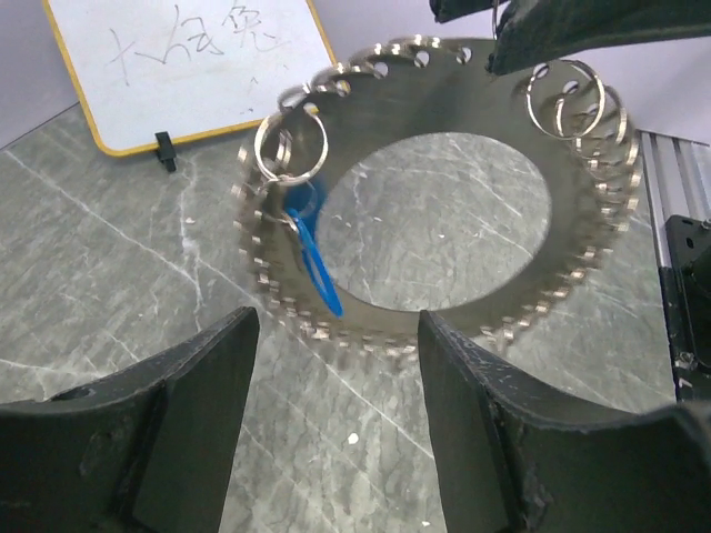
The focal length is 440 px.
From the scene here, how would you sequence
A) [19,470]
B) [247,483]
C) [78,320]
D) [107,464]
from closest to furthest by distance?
[19,470]
[107,464]
[247,483]
[78,320]

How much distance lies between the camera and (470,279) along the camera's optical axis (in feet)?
1.321

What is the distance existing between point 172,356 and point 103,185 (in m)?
0.421

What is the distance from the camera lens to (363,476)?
0.928ft

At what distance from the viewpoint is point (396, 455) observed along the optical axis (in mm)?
293

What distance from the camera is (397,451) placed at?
0.968ft

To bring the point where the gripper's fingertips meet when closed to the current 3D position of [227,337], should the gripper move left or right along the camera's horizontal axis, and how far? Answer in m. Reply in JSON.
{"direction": "left", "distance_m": 0.041}

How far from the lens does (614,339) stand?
1.206 feet

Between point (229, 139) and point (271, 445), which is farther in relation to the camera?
point (229, 139)

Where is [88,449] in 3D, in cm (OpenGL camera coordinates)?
(-4.9, -3.3, -7.9)

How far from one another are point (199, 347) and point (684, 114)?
0.693m

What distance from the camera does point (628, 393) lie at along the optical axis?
0.333 m

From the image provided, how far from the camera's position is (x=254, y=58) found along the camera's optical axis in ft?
1.717

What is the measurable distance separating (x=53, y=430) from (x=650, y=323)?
1.444 ft

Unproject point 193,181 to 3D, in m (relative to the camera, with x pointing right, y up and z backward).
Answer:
(-0.175, 0.096, -0.472)

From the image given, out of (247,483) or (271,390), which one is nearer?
(247,483)

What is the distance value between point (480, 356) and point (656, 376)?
0.313 m

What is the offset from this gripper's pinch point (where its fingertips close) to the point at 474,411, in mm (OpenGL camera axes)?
(26, -13, 51)

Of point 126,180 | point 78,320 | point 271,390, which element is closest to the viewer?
point 271,390

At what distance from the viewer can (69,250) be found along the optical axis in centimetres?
39.5

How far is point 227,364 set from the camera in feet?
0.433

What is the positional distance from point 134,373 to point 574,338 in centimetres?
36.0

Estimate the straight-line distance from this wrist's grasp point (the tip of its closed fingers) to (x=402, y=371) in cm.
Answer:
19.8

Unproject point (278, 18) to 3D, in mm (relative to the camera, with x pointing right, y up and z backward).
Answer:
(-96, 316, -543)

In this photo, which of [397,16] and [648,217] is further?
[397,16]

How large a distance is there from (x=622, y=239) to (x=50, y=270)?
55.5 cm

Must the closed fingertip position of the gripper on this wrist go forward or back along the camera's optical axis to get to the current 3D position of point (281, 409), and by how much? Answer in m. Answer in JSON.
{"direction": "forward", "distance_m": 0.160}
